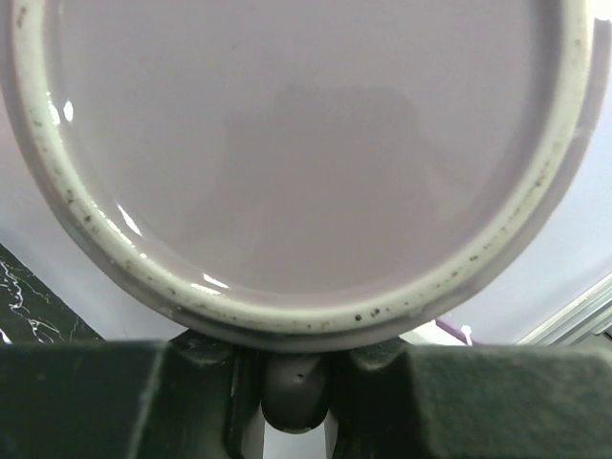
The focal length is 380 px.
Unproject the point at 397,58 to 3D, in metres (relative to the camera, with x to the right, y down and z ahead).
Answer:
(0.018, -0.031, 0.067)

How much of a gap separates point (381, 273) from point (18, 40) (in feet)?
0.256

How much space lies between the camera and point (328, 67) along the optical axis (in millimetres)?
67

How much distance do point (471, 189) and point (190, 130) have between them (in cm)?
5.4

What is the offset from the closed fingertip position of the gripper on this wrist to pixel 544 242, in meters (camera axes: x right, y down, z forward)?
(0.406, -0.002, 0.462)

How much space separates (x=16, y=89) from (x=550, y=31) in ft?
0.308

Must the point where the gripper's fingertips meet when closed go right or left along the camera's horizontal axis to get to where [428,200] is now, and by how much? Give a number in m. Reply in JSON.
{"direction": "right", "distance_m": 0.026}

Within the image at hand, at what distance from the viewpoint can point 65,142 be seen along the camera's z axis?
0.228 ft

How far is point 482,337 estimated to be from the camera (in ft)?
2.113

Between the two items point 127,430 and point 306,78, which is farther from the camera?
point 306,78

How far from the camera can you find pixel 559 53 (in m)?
0.063

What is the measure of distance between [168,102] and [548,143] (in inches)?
2.71

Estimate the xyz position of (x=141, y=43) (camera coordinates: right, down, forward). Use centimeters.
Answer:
(-2.9, -3.5, 6.8)

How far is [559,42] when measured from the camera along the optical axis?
63 mm

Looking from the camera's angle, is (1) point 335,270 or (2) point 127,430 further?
(1) point 335,270

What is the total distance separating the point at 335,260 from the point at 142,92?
1.92 inches

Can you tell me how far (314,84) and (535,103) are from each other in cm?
4.0

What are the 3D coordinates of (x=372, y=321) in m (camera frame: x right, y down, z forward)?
(0.014, 0.017, 0.071)

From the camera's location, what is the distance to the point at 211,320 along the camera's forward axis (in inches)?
2.86

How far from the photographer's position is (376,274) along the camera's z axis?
0.073 meters

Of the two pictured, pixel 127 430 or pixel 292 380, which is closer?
pixel 127 430

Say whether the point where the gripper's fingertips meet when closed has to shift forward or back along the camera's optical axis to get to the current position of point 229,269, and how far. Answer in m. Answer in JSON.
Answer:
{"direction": "back", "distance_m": 0.075}

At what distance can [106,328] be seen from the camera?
57.8 centimetres

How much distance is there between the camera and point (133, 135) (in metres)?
0.072

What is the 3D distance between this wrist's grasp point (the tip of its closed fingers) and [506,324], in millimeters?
625
